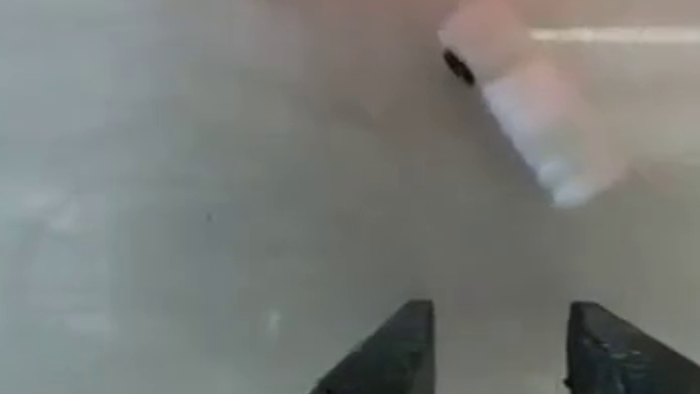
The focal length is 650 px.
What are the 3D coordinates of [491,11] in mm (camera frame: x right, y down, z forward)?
(23, -30, 104)

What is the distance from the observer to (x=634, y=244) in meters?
0.107

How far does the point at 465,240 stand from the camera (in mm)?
109

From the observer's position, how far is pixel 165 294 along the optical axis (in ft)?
0.378

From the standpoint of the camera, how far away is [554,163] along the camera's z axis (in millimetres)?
106

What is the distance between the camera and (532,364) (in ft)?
0.365

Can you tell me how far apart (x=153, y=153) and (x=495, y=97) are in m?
0.056

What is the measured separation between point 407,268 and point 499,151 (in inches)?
0.99

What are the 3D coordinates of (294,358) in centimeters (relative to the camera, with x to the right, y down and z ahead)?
(-0.9, 2.8, 11.5)

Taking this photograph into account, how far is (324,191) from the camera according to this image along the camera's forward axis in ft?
0.363

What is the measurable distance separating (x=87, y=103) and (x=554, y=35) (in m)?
0.075

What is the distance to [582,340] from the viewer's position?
0.091 meters

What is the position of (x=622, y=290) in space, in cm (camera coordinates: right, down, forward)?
(4.8, 1.6, 10.8)

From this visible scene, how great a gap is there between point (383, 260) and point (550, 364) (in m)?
0.035

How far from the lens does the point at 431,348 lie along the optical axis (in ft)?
0.290

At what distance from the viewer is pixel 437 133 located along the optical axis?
0.107 metres

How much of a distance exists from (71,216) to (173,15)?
0.121 feet

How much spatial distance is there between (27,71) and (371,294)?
0.212 ft
